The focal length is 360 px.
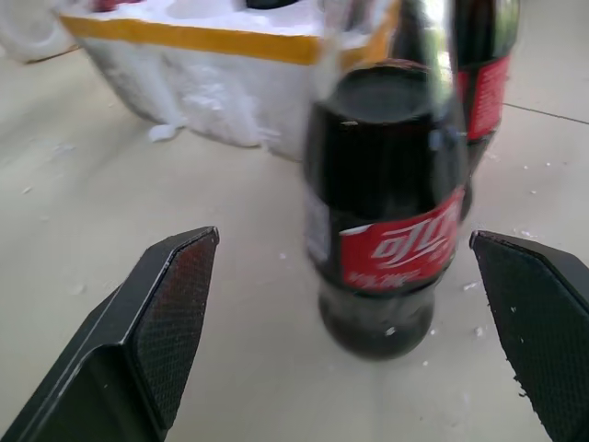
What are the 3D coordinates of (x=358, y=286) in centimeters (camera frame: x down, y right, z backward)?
(2.3, 2.4, -12.8)

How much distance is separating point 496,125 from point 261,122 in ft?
0.473

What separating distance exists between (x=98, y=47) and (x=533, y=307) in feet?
1.072

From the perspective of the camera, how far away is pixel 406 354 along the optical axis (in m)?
0.176

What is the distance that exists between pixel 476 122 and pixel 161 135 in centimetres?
25.1

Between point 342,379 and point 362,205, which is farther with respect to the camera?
point 342,379

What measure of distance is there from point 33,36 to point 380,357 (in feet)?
1.805

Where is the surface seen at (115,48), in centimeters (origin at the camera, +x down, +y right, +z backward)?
(-13.0, -13.2, -27.2)

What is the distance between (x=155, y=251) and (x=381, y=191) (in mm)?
61

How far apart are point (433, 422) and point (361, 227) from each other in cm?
10.5

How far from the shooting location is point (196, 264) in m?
0.085

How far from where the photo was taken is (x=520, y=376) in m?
0.078

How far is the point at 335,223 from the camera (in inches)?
4.42

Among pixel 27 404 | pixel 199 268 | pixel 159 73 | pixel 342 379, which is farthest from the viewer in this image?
pixel 159 73

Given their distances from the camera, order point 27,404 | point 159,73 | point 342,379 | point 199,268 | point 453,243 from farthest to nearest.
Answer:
1. point 159,73
2. point 342,379
3. point 453,243
4. point 199,268
5. point 27,404

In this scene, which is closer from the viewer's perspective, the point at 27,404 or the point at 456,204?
the point at 27,404

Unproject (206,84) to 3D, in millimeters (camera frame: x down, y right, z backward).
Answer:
(-94, -58, -250)

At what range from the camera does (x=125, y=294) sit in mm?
65

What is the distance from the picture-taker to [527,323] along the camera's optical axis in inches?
3.00

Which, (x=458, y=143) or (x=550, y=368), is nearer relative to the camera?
(x=550, y=368)

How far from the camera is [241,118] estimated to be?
26.1 centimetres

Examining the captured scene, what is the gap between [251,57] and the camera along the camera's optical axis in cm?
21.2

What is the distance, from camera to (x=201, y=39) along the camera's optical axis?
0.221 metres
